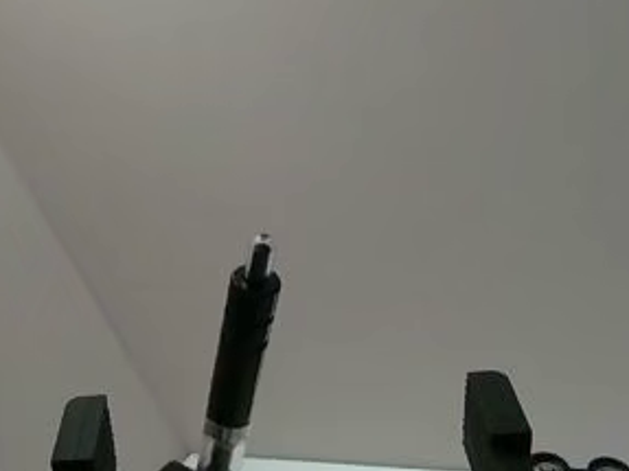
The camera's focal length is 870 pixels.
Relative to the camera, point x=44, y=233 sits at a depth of 915 mm.
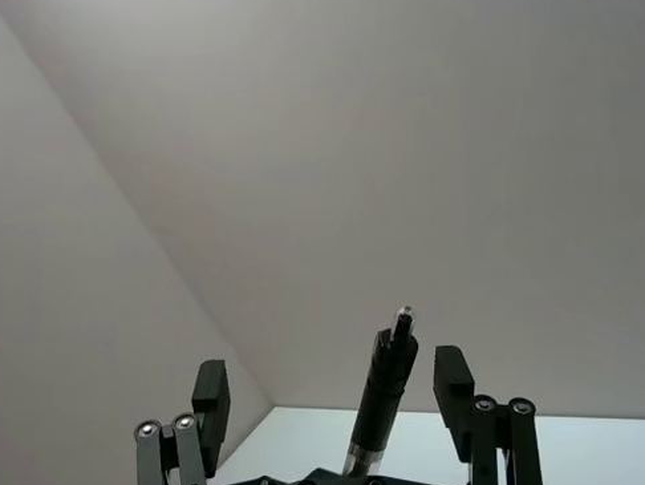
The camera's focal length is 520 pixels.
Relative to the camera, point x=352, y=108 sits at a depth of 519 mm.
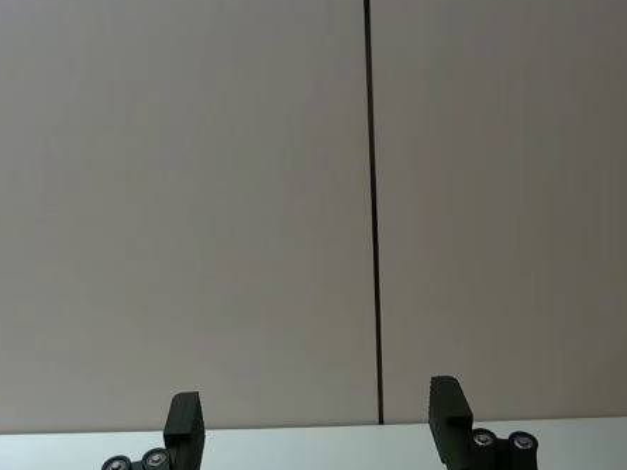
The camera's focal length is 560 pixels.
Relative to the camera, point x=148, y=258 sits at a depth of 458 mm.
